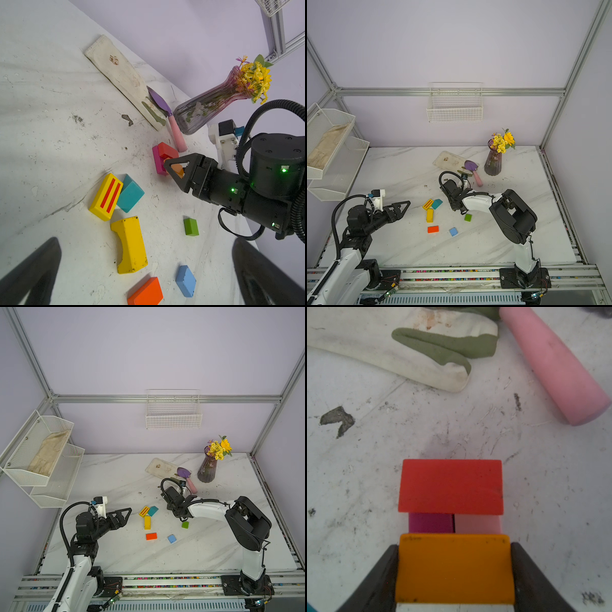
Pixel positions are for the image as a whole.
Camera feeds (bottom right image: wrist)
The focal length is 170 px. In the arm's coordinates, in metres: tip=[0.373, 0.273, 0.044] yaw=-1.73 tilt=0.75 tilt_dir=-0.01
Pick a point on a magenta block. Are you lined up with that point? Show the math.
Magenta block: at (431, 523)
Going straight down, the gripper lands at: (451, 552)
Gap right in the image ≈ -0.013 m
Gap up in the image ≈ 0.013 m
Image right, in the arm's axes = (cos(yaw), sin(yaw)) = (cos(-1.73), sin(-1.73)) = (-0.159, -0.987)
Image up, in the arm's axes = (-sin(yaw), cos(yaw)) = (0.987, -0.159)
Move = gap right × image right + gap up × image up = -0.013 × (-0.159, -0.987) + 0.013 × (0.987, -0.159) = (0.015, 0.011) m
Goal = tip + move = (0.373, 0.273) + (0.015, 0.011) = (0.388, 0.284) m
Distance to move = √(0.015² + 0.011²) = 0.019 m
Lined up (within 0.02 m)? 0.019 < 0.02, so yes
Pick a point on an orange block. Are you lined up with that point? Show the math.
Orange block: at (454, 570)
Going straight down, the gripper lands at: (451, 552)
Gap right in the image ≈ 0.003 m
Gap up in the image ≈ -0.006 m
Image right, in the arm's axes = (cos(yaw), sin(yaw)) = (cos(-1.73), sin(-1.73)) = (-0.159, -0.987)
Image up, in the arm's axes = (-sin(yaw), cos(yaw)) = (0.987, -0.159)
Move = gap right × image right + gap up × image up = 0.003 × (-0.159, -0.987) + (-0.006) × (0.987, -0.159) = (-0.006, -0.002) m
Goal = tip + move = (0.373, 0.273) + (-0.006, -0.002) = (0.367, 0.271) m
Distance to move = √((-0.006)² + (-0.002)²) = 0.006 m
Lined up (within 0.02 m)? 0.006 < 0.02, so yes
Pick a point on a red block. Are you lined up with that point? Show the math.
Red block: at (451, 486)
Going straight down, the gripper lands at: (451, 552)
Gap right in the image ≈ 0.001 m
Gap up in the image ≈ 0.034 m
Image right, in the arm's axes = (cos(yaw), sin(yaw)) = (cos(-1.73), sin(-1.73)) = (-0.159, -0.987)
Image up, in the arm's axes = (-sin(yaw), cos(yaw)) = (0.987, -0.159)
Move = gap right × image right + gap up × image up = 0.001 × (-0.159, -0.987) + 0.034 × (0.987, -0.159) = (0.033, -0.006) m
Goal = tip + move = (0.373, 0.273) + (0.033, -0.006) = (0.406, 0.267) m
Distance to move = √(0.033² + (-0.006)²) = 0.034 m
Lined up (within 0.02 m)? 0.034 ≥ 0.02, so no
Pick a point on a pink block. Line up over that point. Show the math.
Pink block: at (477, 523)
Going straight down, the gripper lands at: (451, 552)
Gap right in the image ≈ 0.015 m
Gap up in the image ≈ 0.013 m
Image right, in the arm's axes = (cos(yaw), sin(yaw)) = (cos(-1.73), sin(-1.73)) = (-0.159, -0.987)
Image up, in the arm's axes = (-sin(yaw), cos(yaw)) = (0.987, -0.159)
Move = gap right × image right + gap up × image up = 0.015 × (-0.159, -0.987) + 0.013 × (0.987, -0.159) = (0.010, -0.017) m
Goal = tip + move = (0.373, 0.273) + (0.010, -0.017) = (0.383, 0.256) m
Distance to move = √(0.010² + (-0.017)²) = 0.01972 m
Already lined up (within 0.02 m)? 0.01972 < 0.02, so yes
